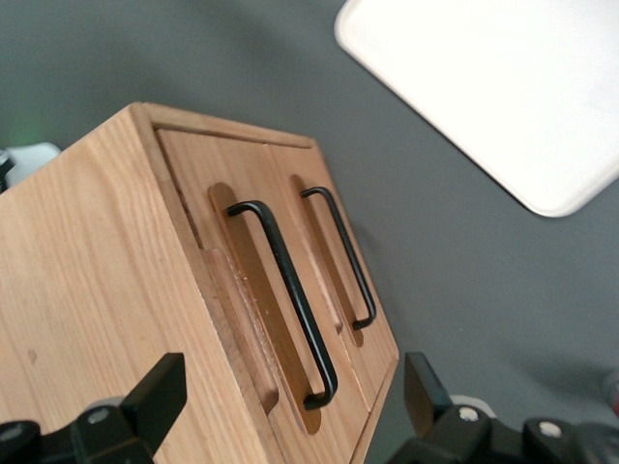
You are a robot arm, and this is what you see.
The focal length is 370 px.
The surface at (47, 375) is 14.1 inches above the tabletop.
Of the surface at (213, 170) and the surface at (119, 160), the surface at (213, 170) is lower.
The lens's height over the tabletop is 20.6 inches.
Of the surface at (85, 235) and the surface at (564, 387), the surface at (85, 235) is higher.
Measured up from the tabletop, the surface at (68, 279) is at 13.9 inches.
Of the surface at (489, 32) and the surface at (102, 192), the surface at (102, 192) is higher.
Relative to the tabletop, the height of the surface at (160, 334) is 14.0 inches.
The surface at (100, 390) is 14.1 inches above the tabletop.
